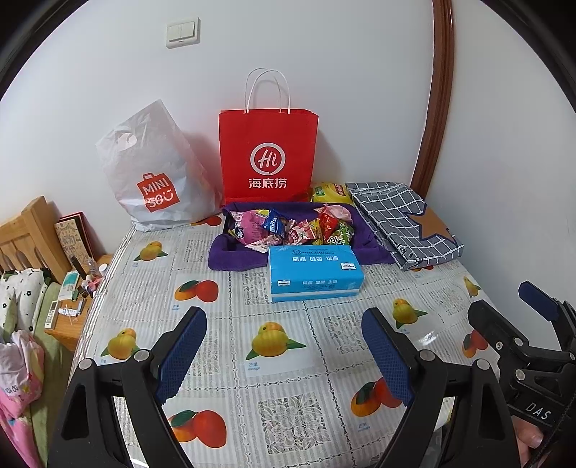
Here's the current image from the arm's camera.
The z-distance from the camera to point (187, 305) is 347mm.
The z-distance from the camera to point (190, 407) is 213mm.
In the comparison between point (346, 274) and point (303, 189), the closer to the camera is point (346, 274).
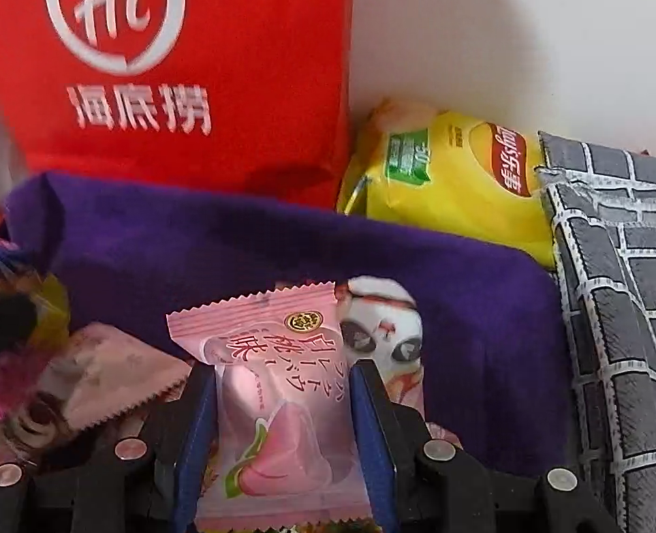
The z-distance from the camera to point (586, 205) is 206mm.
The z-distance from the camera to point (1, 439) is 125mm.
In the comparison between point (52, 142) and point (219, 397), the closer to the camera is point (219, 397).
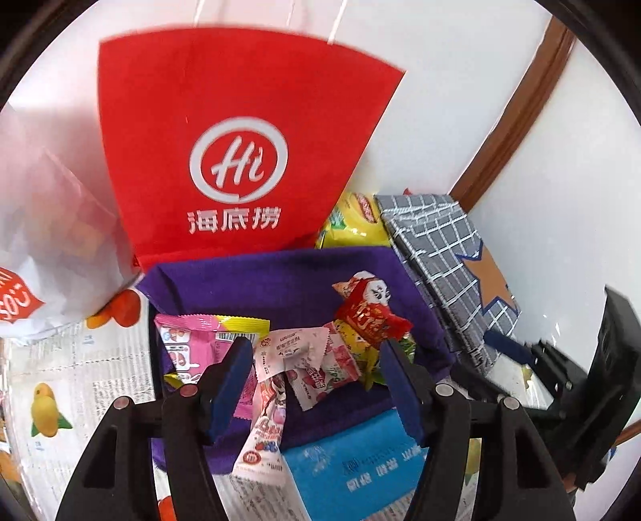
The z-distance from the camera to point (305, 460) is 150mm.
The z-distance from the camera to point (242, 72) is 116mm.
In the comparison between point (302, 223) and point (243, 440), the closer to the camera is point (243, 440).
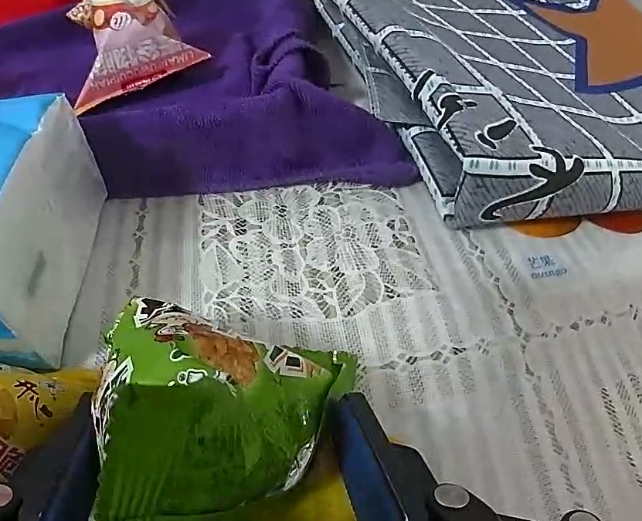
The z-distance from the camera to point (19, 105) is 133mm.
The z-distance from the camera to point (509, 201) is 158mm.
In the comparison between point (548, 512) and point (609, 199), the closer to the camera is point (548, 512).
